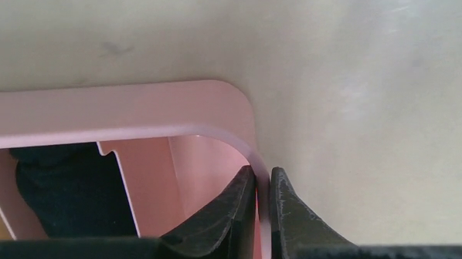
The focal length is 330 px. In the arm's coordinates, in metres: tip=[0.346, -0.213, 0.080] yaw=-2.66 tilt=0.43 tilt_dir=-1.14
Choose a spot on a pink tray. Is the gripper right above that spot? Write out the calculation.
Pink tray: pixel (174, 127)
Spot straight below the gripper: (266, 112)
Error right in the picture ~ -0.034 m
Error up in the picture ~ 0.026 m, ignoring height (the point only appears below the landing spot because of the viewpoint)
Picture right, in the arm's axes = (cos(yaw), sin(yaw)) = (cos(-2.66), sin(-2.66)) = (-0.886, -0.463)
Picture up, in the arm's axes = (-sin(yaw), cos(yaw)) = (0.463, -0.886)
Move = error right * picture right + error up * picture up = -0.034 * (-0.886, -0.463) + 0.026 * (0.463, -0.886) = (0.042, -0.007) m
New position = tip + move = (0.346, -0.213) + (0.042, -0.007) = (0.388, -0.220) m
Distance to move = sqrt(0.042**2 + (-0.007)**2) = 0.043 m
Lined up (within 0.02 m)? 0.043 >= 0.02, so no
